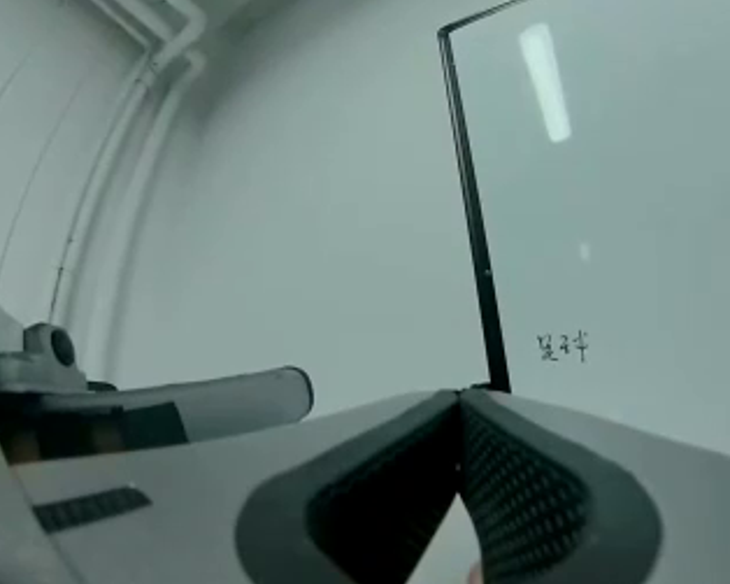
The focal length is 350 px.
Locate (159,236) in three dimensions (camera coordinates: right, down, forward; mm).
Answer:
(-1037, -240, 1716)

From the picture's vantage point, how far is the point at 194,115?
1.954 metres

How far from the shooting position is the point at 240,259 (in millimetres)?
1292

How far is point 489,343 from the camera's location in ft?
1.161

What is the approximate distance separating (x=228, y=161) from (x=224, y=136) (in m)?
0.257

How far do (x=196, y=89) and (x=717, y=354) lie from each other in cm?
259.9

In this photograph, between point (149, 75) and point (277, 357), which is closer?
point (277, 357)

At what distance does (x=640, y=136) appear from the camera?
280 mm

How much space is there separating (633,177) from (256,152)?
1.466 m

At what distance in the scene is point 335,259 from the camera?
99.4 cm

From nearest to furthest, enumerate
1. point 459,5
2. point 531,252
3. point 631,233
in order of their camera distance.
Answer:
point 631,233 → point 531,252 → point 459,5

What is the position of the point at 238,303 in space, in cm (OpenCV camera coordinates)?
(-43.2, 4.6, 123.3)

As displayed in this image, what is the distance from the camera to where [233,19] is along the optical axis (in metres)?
2.109

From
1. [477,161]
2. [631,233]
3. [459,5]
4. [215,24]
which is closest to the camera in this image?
[631,233]

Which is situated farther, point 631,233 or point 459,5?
point 459,5

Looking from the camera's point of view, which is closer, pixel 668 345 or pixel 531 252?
pixel 668 345

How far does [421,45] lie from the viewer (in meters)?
1.024

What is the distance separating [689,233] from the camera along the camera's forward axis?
241 mm

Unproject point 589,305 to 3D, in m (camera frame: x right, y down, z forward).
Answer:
(0.212, 0.021, 0.295)

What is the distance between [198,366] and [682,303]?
4.623 ft

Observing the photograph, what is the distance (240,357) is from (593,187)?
3.638ft

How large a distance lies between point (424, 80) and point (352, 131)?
29.4 cm

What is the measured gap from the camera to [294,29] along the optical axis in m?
1.705
